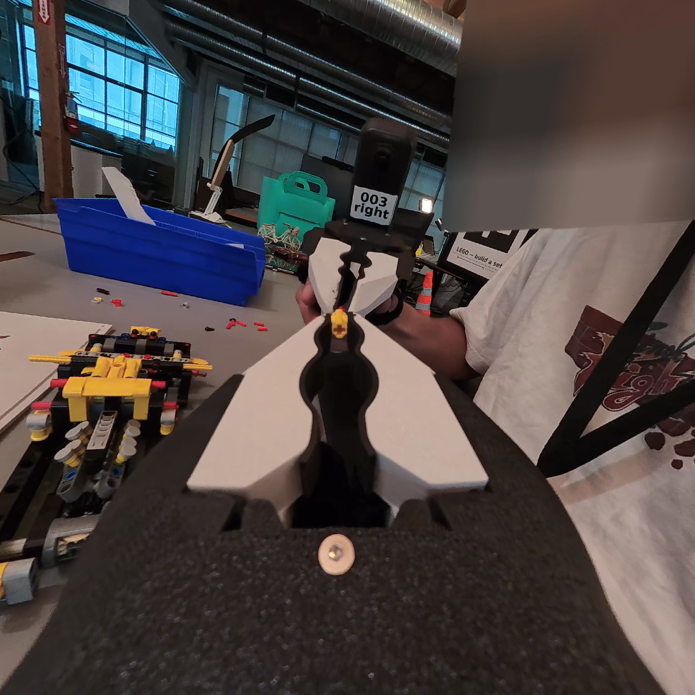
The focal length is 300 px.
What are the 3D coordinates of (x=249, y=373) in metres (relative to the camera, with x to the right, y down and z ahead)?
(-0.031, 0.008, 0.095)

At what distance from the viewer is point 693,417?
0.672 feet

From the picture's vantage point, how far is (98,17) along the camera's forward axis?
13.205ft

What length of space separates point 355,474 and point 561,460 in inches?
6.46

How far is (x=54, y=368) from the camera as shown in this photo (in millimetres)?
263

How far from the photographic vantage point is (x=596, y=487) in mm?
243

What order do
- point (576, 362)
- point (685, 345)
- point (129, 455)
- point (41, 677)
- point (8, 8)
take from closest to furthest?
point (41, 677)
point (129, 455)
point (685, 345)
point (576, 362)
point (8, 8)

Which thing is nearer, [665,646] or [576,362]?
[665,646]

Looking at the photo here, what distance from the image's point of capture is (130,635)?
0.04 metres

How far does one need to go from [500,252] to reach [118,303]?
75.9 centimetres

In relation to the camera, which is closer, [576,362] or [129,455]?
[129,455]

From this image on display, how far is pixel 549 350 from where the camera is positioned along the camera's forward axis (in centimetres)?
30.6

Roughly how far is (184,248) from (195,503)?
1.647ft

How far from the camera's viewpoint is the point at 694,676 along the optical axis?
0.576ft

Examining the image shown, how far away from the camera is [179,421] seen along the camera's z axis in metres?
0.26

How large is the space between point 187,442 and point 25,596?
0.14 metres

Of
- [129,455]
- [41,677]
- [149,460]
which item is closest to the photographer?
[41,677]

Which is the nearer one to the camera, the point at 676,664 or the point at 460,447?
the point at 460,447

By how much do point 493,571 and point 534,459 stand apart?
28.9 centimetres

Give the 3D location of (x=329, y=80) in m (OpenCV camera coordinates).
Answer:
(-0.289, -4.260, 4.746)

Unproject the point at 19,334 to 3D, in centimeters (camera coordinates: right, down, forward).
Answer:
(-32.2, -1.3, 29.1)

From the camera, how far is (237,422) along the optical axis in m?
0.08

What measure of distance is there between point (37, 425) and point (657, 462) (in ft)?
1.29
